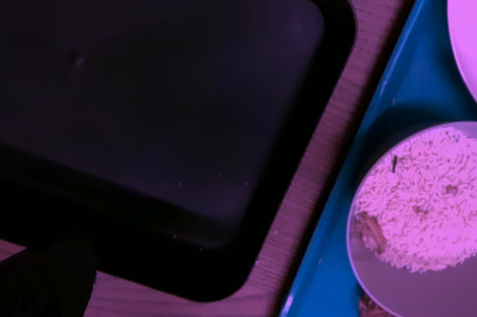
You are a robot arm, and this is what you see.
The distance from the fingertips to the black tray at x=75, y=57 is 20 centimeters.
